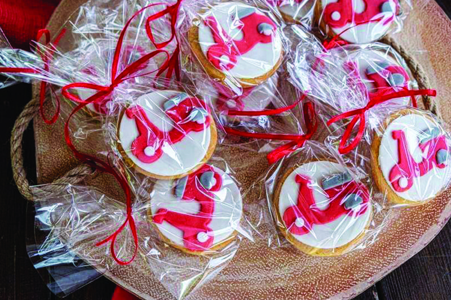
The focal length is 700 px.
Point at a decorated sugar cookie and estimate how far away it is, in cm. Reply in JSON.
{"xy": [167, 134], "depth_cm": 47.5}
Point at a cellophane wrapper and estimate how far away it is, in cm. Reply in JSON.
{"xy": [322, 203], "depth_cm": 48.0}
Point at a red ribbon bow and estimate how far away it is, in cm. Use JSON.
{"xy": [362, 116], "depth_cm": 48.7}
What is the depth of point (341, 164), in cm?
49.3
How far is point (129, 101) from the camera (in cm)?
48.5
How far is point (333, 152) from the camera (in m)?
0.499
